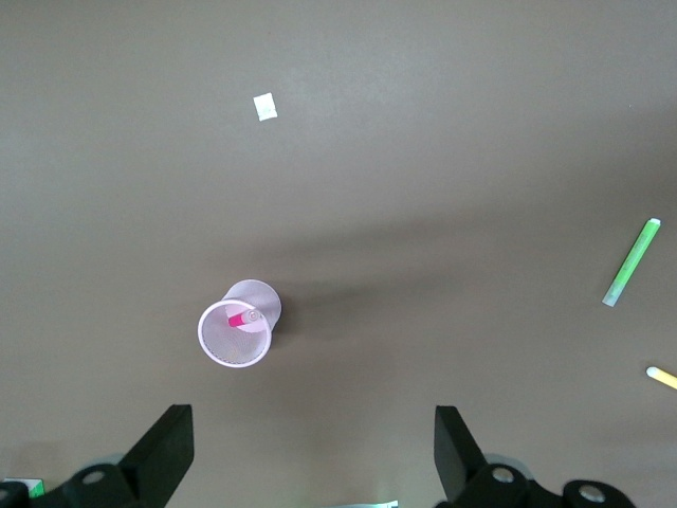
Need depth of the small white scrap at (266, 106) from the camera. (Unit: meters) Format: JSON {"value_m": 0.527}
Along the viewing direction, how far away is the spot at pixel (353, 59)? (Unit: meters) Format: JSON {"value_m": 0.511}
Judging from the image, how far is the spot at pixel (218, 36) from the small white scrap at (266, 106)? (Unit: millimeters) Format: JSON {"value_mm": 100}
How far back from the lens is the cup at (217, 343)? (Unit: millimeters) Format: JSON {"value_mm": 541}
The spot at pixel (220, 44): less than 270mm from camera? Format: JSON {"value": false}
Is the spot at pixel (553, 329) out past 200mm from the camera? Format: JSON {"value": true}
